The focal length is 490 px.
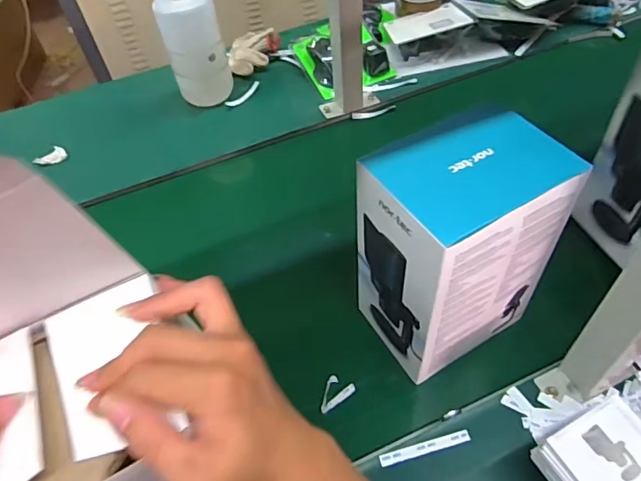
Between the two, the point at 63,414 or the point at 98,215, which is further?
the point at 98,215

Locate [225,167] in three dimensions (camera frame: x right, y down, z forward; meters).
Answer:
(-0.157, -0.120, 0.800)

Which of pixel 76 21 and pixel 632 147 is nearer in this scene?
pixel 632 147

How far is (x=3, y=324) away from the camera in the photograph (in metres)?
0.31

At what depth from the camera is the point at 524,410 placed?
0.48m

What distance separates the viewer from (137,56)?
6.120ft

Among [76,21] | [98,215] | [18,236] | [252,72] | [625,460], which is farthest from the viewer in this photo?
[76,21]

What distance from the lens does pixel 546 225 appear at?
39.9 centimetres

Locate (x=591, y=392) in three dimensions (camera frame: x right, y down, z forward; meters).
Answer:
(0.273, 0.153, 0.488)

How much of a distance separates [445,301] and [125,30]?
180.1 centimetres

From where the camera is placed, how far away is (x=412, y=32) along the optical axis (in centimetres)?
90.5

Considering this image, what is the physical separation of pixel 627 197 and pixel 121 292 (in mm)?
527

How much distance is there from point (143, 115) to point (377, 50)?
1.419 feet

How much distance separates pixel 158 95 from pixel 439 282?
0.75m

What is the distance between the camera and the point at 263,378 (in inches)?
11.39

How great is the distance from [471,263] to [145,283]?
23.7 centimetres

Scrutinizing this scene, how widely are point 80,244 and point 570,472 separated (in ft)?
1.27

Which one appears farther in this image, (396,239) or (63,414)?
(396,239)

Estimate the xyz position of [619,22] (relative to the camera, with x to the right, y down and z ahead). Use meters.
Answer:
(0.583, -0.425, 0.947)

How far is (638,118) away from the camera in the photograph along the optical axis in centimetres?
51.1

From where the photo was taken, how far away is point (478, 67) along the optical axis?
878 mm

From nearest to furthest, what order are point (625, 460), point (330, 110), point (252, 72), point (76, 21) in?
point (625, 460)
point (330, 110)
point (252, 72)
point (76, 21)

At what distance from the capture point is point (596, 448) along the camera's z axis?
1.261ft
